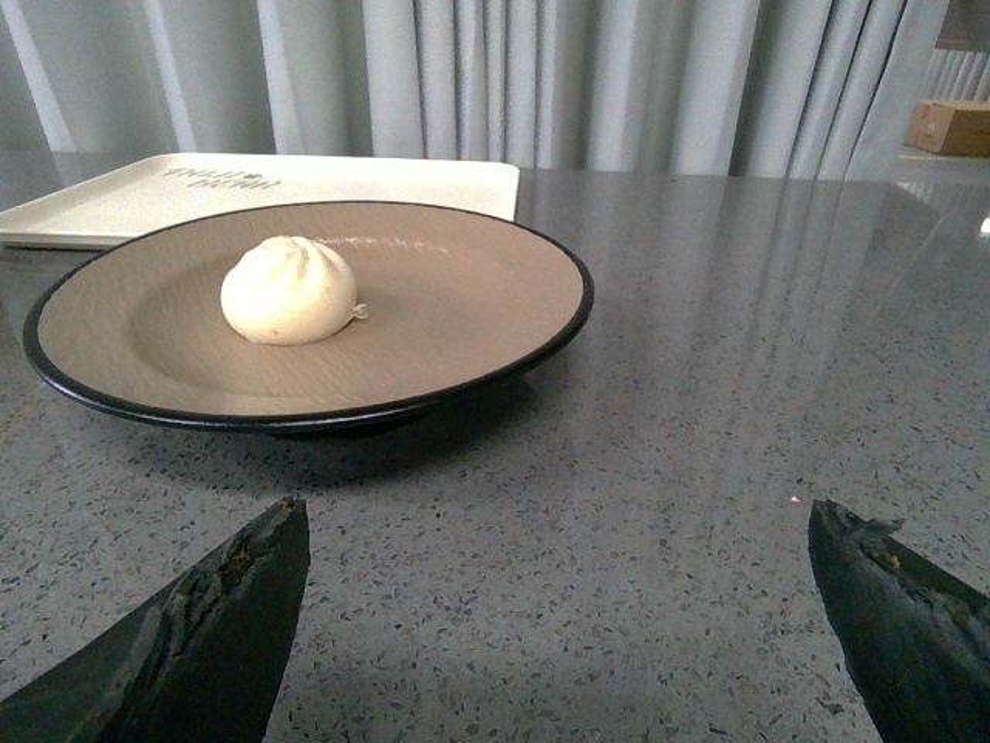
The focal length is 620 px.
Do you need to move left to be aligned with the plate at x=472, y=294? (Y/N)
Y.

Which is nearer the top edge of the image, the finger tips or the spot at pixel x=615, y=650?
The finger tips.

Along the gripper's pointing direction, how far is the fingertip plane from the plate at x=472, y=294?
Approximately 0.206 m.

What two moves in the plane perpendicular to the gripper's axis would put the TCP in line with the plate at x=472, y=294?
0.020 m left, 0.046 m down.

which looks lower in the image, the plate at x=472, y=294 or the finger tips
The finger tips.

